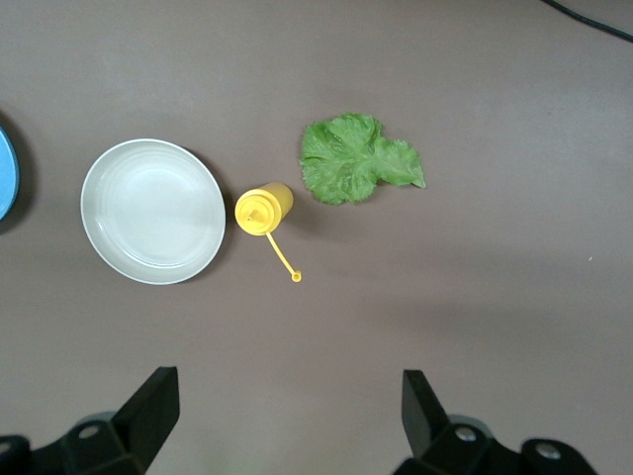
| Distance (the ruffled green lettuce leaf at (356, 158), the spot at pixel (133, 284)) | 37.3 centimetres |
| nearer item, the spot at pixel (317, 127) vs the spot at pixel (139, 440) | the spot at pixel (139, 440) |
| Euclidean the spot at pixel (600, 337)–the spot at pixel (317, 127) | 50.6 centimetres |
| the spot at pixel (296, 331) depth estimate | 57.0 centimetres |
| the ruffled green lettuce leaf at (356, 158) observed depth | 49.8 centimetres |
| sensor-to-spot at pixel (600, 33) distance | 46.6 centimetres |
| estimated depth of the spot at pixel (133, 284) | 56.4 centimetres |
